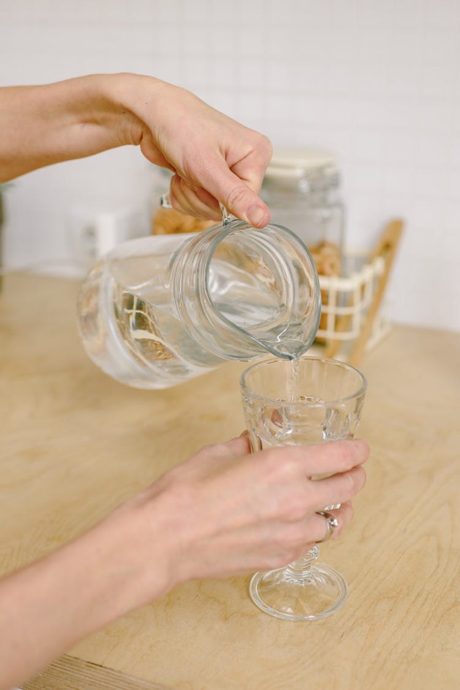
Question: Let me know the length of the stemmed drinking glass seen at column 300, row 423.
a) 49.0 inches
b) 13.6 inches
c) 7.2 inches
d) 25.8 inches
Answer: c

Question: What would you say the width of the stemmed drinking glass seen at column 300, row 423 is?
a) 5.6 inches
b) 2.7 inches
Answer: b

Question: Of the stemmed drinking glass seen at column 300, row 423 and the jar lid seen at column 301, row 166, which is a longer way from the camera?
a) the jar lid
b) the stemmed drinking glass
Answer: a

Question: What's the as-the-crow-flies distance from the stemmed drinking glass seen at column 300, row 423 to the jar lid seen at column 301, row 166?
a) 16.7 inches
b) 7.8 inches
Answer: a

